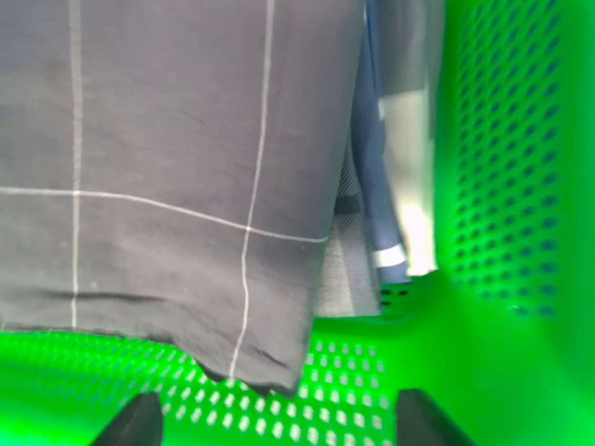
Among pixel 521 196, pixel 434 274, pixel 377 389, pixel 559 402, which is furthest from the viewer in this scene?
pixel 434 274

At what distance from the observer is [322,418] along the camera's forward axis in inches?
5.76

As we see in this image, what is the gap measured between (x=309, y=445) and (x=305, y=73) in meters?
0.13

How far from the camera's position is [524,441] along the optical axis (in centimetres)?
12.1

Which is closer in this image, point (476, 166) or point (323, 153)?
point (323, 153)

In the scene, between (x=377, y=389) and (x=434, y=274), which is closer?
(x=377, y=389)

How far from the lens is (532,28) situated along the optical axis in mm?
136

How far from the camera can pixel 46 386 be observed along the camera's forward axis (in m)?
0.16

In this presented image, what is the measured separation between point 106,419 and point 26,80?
142 mm

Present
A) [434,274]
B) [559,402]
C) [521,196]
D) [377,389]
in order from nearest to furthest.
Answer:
[559,402], [521,196], [377,389], [434,274]

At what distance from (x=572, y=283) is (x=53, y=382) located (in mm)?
216

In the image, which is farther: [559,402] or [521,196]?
[521,196]

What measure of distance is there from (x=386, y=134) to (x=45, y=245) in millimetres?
163

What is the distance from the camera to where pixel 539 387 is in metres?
0.12

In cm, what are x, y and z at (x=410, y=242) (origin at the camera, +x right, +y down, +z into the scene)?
(5.4, 0.9, 17.7)

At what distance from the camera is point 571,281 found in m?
0.12

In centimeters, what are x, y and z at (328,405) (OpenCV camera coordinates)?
(1.2, 7.3, 15.4)

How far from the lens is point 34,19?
14.4 centimetres

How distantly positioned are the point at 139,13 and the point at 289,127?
77mm

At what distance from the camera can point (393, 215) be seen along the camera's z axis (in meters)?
0.17

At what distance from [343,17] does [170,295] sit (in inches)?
5.04

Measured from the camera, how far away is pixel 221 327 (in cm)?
15.1

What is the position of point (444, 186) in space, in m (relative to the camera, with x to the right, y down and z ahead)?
(0.078, -0.018, 0.197)
